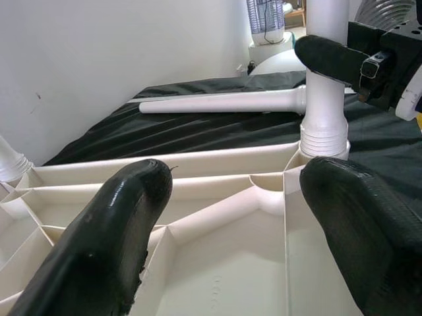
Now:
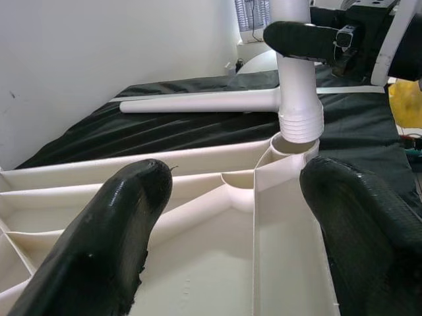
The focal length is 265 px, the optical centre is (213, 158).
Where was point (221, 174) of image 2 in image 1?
[249, 176]
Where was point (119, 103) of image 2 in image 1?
[138, 103]
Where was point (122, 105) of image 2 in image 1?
[141, 106]
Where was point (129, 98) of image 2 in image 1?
[148, 99]
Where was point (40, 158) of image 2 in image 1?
[65, 156]
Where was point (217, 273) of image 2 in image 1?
[248, 272]
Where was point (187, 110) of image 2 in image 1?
[206, 110]
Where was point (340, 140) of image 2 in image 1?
[364, 141]
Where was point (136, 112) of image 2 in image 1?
[154, 112]
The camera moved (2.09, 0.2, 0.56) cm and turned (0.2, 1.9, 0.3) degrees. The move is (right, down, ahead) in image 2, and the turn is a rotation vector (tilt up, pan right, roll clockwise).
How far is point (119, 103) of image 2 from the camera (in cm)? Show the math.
In image 1: (138, 103)
Lens distortion: small
Corrected for the turn = (138, 103) rotated by (-0.2, -1.9, -0.3) degrees = (128, 104)
Shift in x = 128 - 119 = 9 px, too small to triangulate
Depth by eye ≈ 71.9 cm
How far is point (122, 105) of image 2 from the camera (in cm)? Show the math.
In image 1: (141, 106)
Lens distortion: small
Corrected for the turn = (141, 106) rotated by (-0.2, -1.9, -0.3) degrees = (131, 107)
Shift in x = 131 - 122 = 9 px, too small to triangulate
Depth by eye ≈ 64.9 cm
